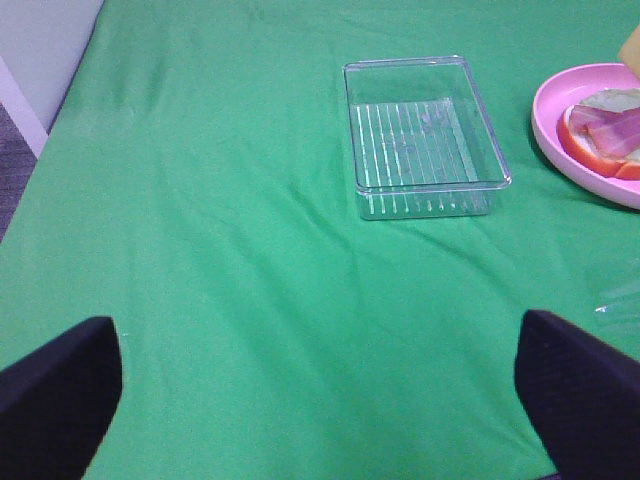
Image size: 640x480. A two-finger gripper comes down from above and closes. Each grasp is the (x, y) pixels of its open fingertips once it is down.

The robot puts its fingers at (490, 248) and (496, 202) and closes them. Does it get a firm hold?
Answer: No

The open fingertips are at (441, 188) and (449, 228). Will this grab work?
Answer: Yes

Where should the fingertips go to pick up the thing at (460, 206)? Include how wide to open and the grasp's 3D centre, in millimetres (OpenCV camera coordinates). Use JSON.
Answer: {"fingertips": [[342, 179], [364, 175]], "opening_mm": 23, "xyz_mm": [34, -40, 481]}

